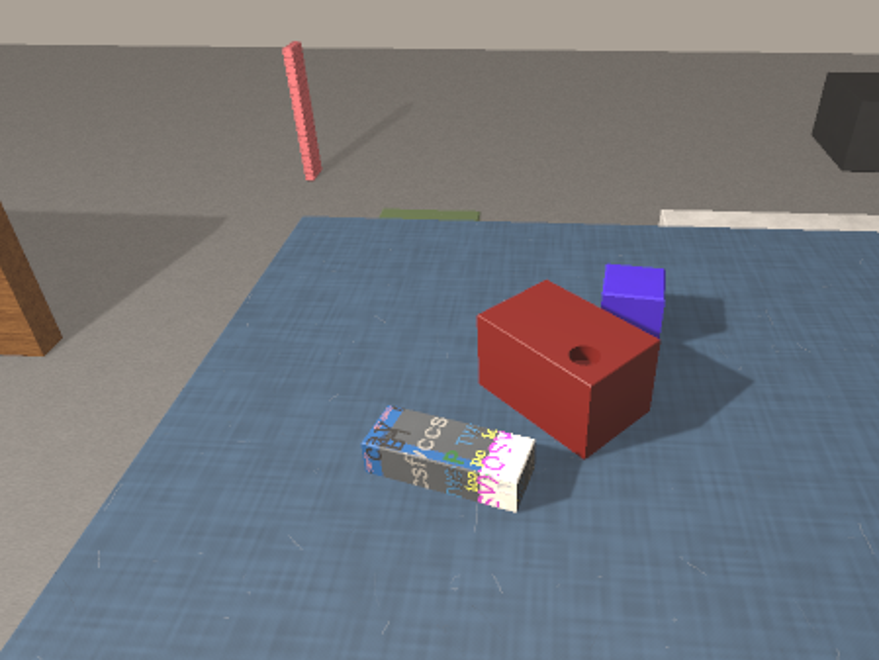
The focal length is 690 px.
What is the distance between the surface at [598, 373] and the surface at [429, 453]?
89mm
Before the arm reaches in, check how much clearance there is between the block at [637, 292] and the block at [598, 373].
27mm
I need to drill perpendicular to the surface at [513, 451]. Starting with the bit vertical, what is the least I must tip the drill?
0 degrees
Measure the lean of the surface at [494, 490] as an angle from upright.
0 degrees
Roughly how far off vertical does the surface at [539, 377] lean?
0 degrees
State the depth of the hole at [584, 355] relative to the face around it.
9mm
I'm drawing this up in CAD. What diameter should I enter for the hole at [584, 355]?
16mm
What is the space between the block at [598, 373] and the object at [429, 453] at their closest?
23mm
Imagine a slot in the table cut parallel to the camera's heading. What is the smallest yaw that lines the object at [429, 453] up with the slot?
64 degrees
